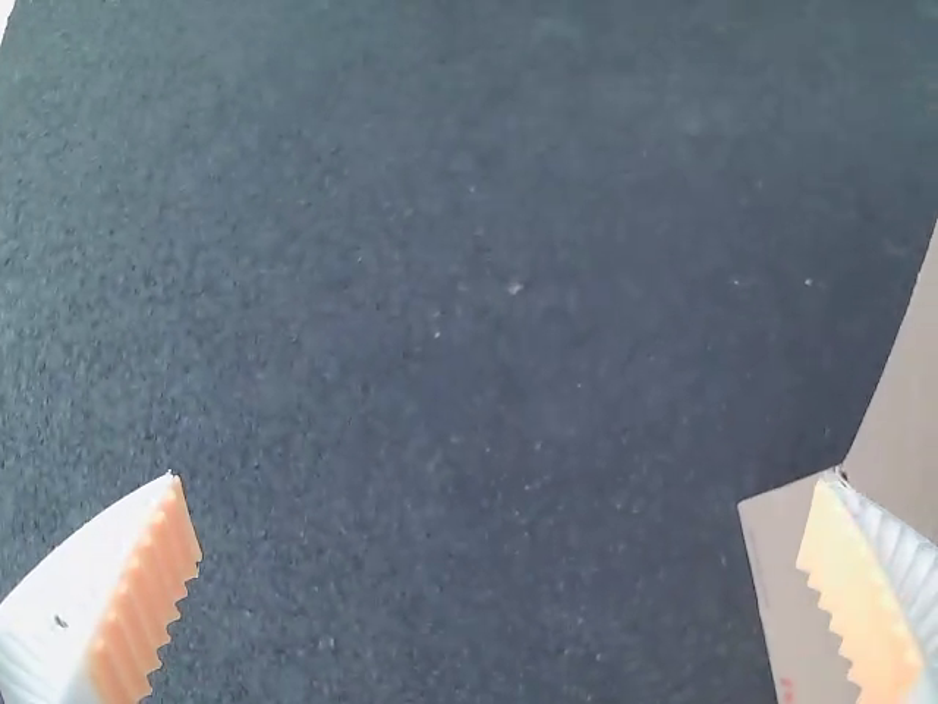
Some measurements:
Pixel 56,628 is 21.3 centimetres above the floor.
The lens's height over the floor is 30.7 centimetres.
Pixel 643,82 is 0.0 centimetres above the floor.
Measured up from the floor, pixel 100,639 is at 21.2 centimetres.
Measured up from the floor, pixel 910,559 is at 20.6 centimetres.
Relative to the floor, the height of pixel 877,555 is 20.5 centimetres.
